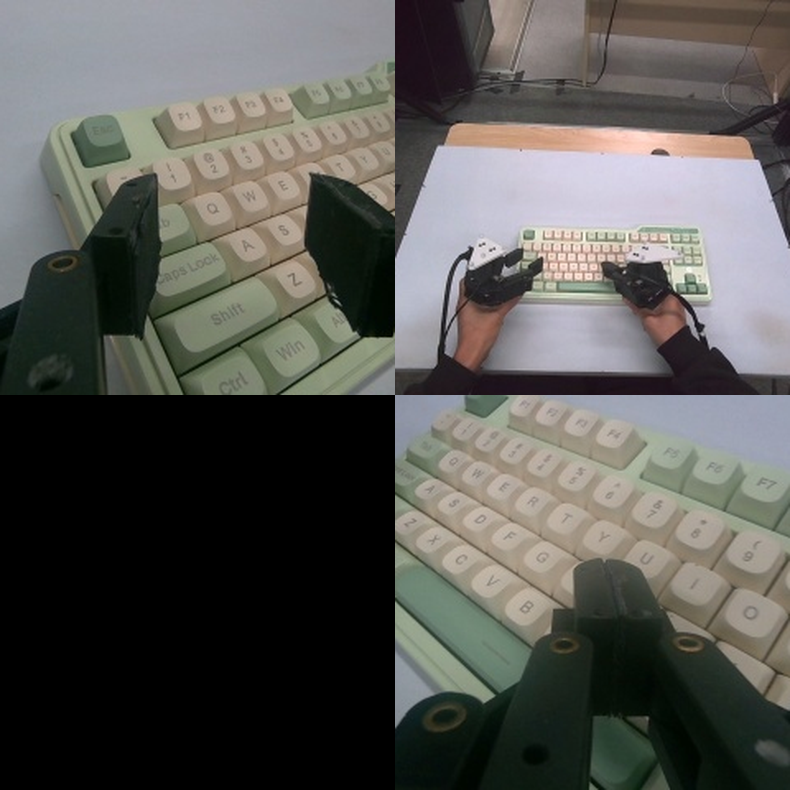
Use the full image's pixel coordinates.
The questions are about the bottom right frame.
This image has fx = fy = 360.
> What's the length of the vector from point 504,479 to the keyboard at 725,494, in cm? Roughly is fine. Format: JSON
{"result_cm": 9}
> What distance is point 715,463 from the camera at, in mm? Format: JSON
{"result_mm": 137}
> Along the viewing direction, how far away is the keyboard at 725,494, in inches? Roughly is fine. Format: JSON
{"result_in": 5}
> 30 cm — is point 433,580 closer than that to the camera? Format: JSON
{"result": true}
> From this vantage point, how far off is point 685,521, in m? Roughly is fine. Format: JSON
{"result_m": 0.13}
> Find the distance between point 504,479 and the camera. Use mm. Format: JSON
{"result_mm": 160}
